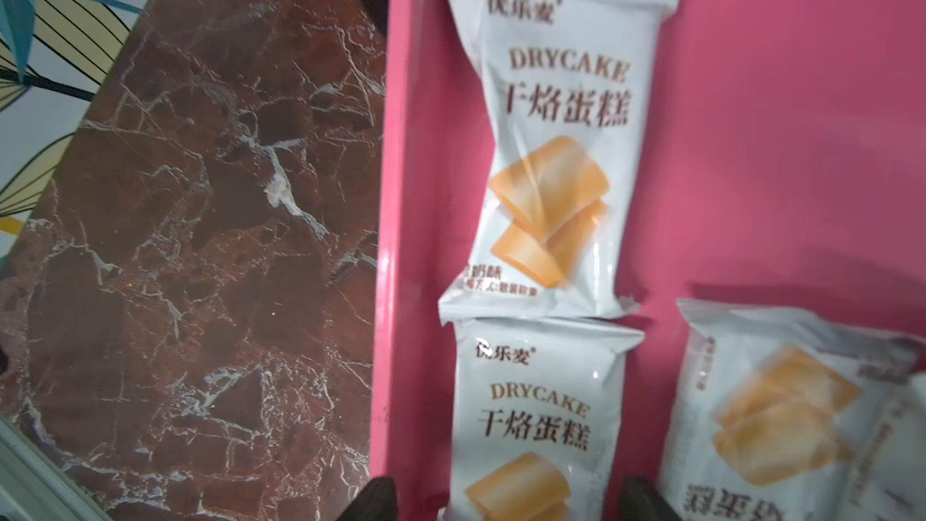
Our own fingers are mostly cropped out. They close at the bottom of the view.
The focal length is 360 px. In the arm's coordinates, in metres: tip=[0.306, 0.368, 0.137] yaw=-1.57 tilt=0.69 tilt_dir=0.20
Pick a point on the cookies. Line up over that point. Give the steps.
Cookies: at (551, 166)
Going straight down, the gripper lands at: (511, 488)
Error right in the picture ≈ 0.014 m
Error up in the picture ≈ 0.074 m
Picture right, in the arm's axes = (cos(yaw), sin(yaw)) = (cos(-1.57), sin(-1.57)) = (0.001, -1.000)
Picture up, in the arm's axes = (-sin(yaw), cos(yaw)) = (1.000, 0.001)
Move = error right × picture right + error up × picture up = 0.014 × (0.001, -1.000) + 0.074 × (1.000, 0.001) = (0.074, -0.014) m
New position = tip + move = (0.306, 0.368) + (0.074, -0.014) = (0.380, 0.354) m
Distance to move = √(0.074² + (-0.014)²) = 0.075 m
Lined up before the move (within 0.02 m)? 0.075 ≥ 0.02, so no
